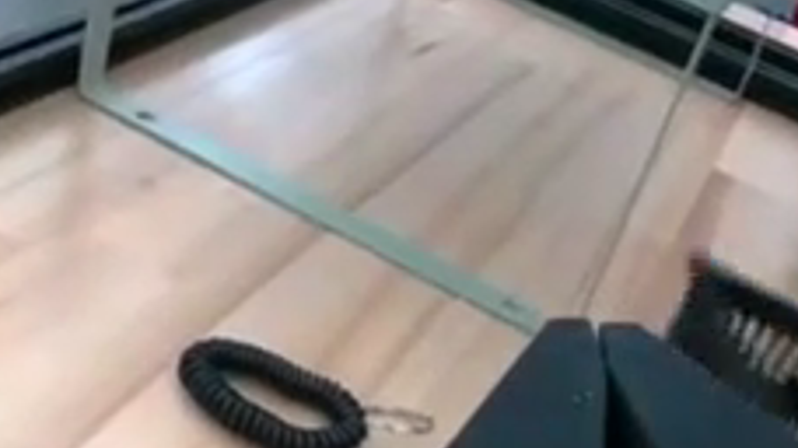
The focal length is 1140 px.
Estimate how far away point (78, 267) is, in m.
0.38
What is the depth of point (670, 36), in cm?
70.5
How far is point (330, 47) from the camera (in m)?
0.58
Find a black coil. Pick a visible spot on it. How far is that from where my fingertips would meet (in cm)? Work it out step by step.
Where the fingertips would meet: at (601, 383), depth ≈ 11.0 cm
Black coil: at (218, 362), depth ≈ 35.2 cm
Ahead = object depth - fingertip depth = 35.2 - 11.0 = 24.2 cm
Right of the fingertips ≈ -9.6 cm
Down from the fingertips ≈ 3.6 cm
Straight-line distance = √(ahead² + right² + down²) = √(24.2² + (-9.6)² + 3.6²) = 26.3 cm
